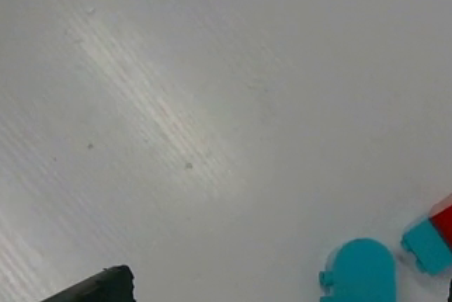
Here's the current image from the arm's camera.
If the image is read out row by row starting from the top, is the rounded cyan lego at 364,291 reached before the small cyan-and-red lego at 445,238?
no
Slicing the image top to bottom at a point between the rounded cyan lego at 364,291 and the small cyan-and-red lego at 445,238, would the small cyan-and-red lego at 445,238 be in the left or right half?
right
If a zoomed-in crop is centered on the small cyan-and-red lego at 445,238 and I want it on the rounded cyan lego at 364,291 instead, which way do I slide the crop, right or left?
left
